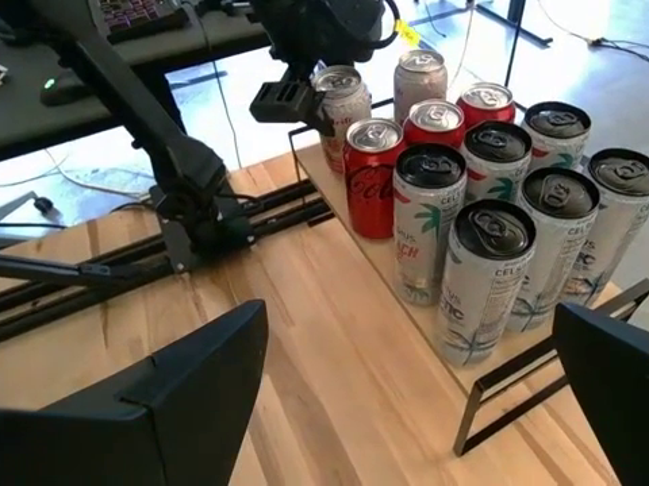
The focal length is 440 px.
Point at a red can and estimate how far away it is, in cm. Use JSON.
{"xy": [376, 143], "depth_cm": 40.9}
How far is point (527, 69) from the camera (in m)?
2.772
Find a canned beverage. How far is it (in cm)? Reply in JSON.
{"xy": [430, 164], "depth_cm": 33.7}
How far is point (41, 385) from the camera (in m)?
0.541
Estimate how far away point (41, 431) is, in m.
0.042
